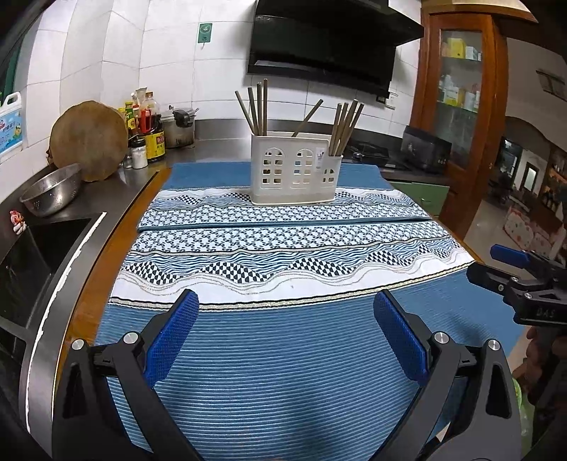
[INFO] depth of the white slotted utensil holder: 0.427 m
[INFO] pixel (100, 183) depth estimate: 0.546 m
[INFO] pixel of the tabletop: (106, 248)
[INFO] depth order pixel (385, 226) vs pixel (252, 416) - farther: Pixel (385, 226)
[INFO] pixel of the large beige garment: Not in the image
